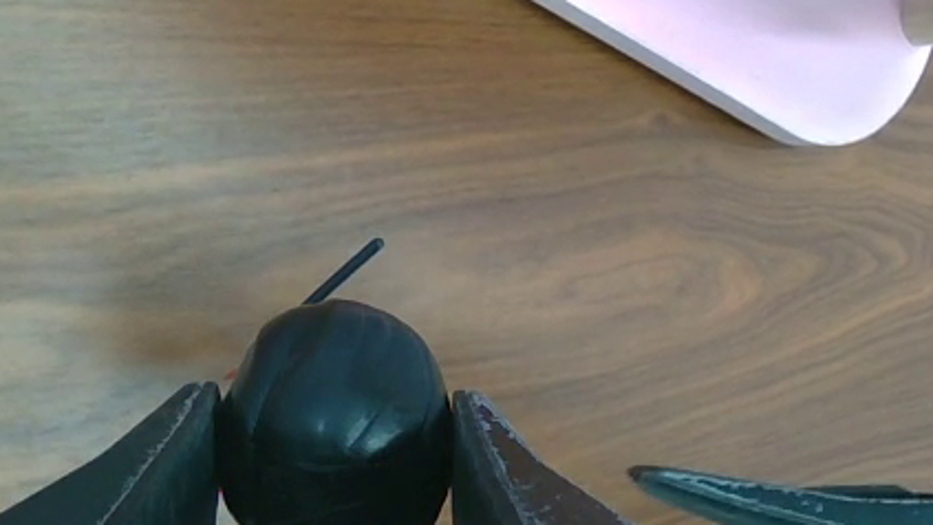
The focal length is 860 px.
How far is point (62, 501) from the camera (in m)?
0.091
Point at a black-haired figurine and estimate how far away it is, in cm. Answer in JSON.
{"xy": [338, 444], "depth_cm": 12.6}
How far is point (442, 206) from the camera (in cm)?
35.1
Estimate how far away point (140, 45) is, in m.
0.289
